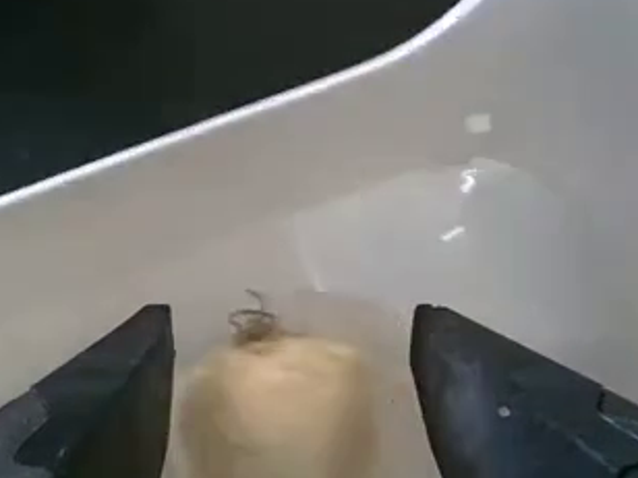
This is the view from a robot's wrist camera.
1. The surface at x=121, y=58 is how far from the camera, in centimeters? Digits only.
16.6
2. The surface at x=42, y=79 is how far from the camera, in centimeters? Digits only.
16.5
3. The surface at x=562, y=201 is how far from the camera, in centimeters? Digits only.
15.4
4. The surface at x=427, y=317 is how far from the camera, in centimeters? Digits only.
10.5
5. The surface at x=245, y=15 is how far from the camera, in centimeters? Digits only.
17.0
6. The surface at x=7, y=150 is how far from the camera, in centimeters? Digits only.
16.0
